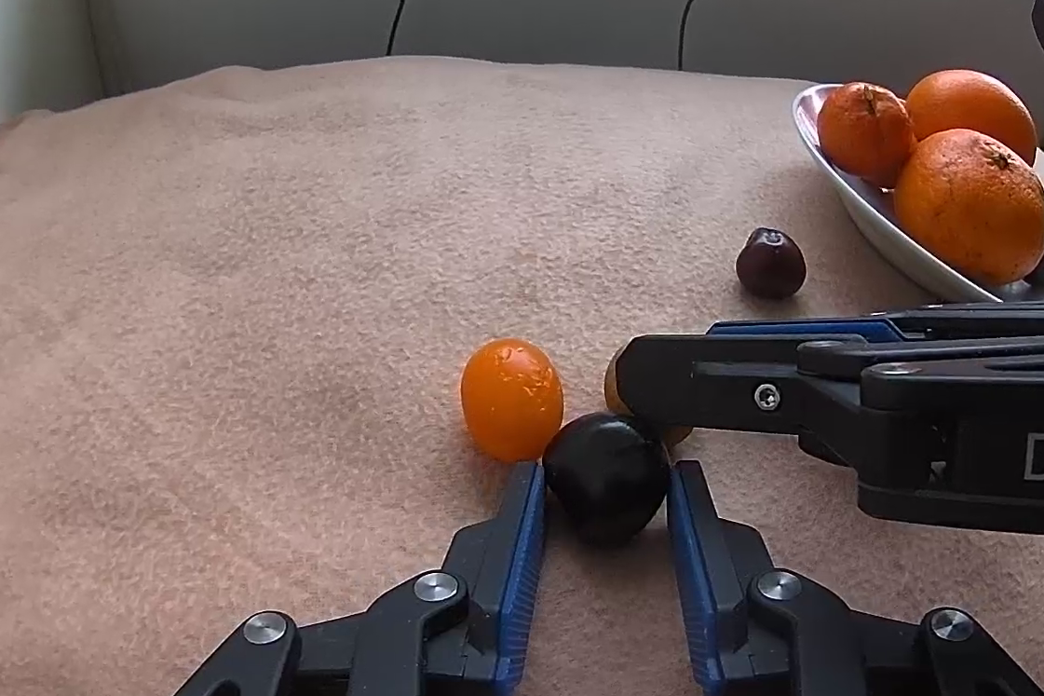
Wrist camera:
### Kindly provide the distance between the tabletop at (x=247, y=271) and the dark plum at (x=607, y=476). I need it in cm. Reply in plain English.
The dark plum at (x=607, y=476) lies at a distance from the tabletop at (x=247, y=271) of about 13.1 centimeters.

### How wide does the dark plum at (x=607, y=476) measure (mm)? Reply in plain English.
The true width of the dark plum at (x=607, y=476) is 27 millimeters.

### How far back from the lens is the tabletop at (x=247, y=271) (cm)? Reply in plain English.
From where the picture was taken, the tabletop at (x=247, y=271) is about 15.5 centimeters away.

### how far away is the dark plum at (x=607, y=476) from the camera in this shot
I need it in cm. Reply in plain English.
The estimated depth of the dark plum at (x=607, y=476) from the camera is 11.3 centimeters.

